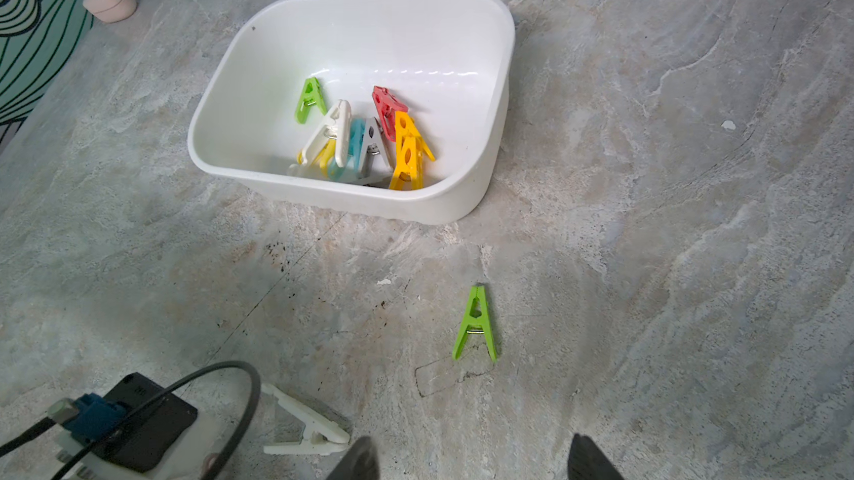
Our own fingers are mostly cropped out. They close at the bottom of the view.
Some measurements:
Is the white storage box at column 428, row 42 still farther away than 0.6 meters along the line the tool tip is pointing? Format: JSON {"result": false}
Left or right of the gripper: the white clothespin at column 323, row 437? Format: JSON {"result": "left"}
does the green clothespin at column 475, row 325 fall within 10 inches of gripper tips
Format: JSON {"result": true}
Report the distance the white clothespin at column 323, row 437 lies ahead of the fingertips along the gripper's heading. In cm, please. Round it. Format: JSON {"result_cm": 10}
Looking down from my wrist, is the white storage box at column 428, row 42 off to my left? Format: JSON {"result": true}
